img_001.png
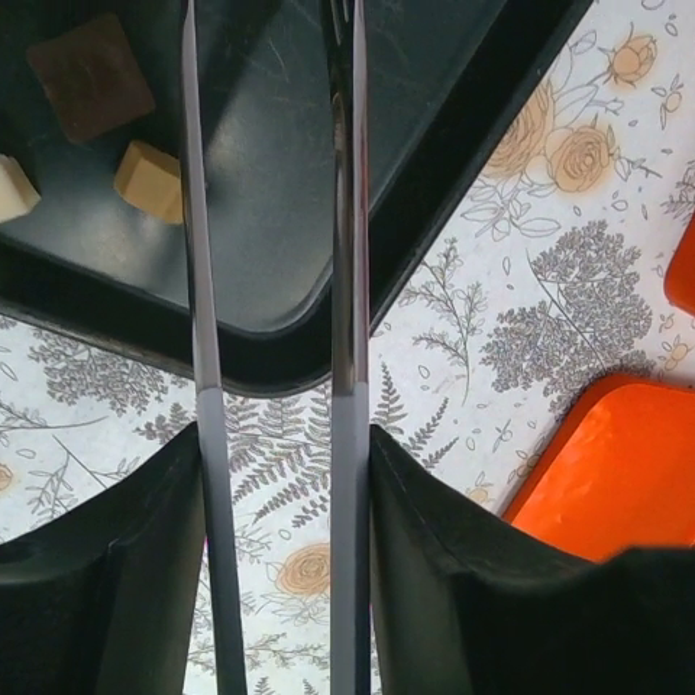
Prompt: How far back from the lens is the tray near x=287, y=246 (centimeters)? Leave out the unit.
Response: 24

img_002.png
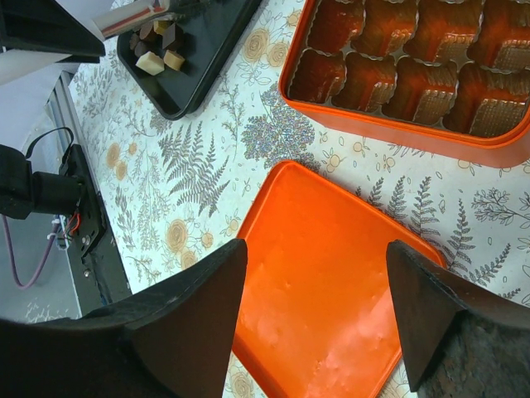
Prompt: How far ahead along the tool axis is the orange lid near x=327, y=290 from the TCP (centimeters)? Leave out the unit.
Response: 5

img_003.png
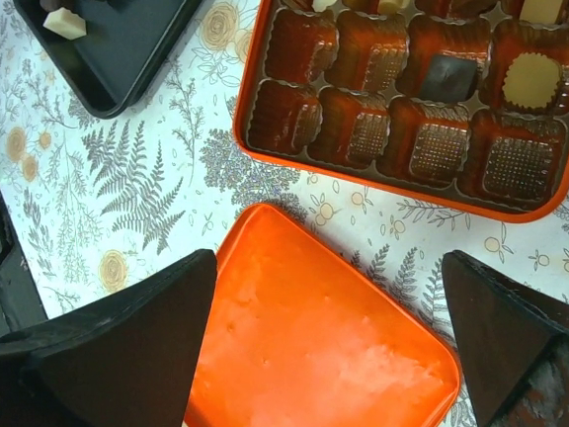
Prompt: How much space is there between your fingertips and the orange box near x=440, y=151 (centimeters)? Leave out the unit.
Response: 13

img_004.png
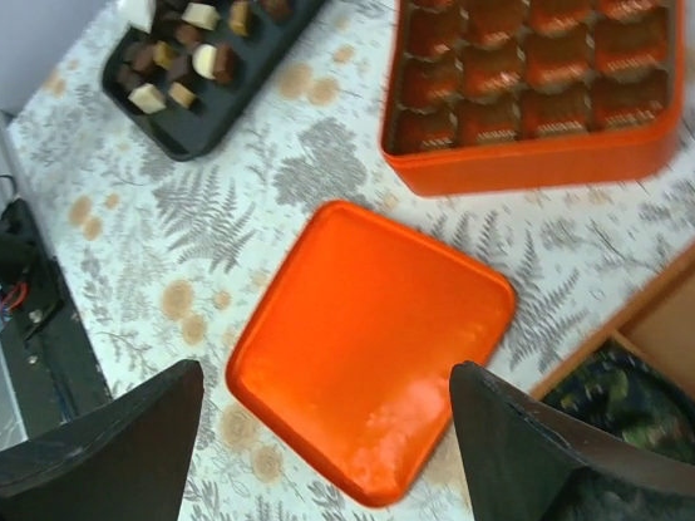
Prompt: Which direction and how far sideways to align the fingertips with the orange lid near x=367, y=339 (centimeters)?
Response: 3 right

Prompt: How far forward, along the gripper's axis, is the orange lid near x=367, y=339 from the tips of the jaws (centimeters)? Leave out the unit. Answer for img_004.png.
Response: 16

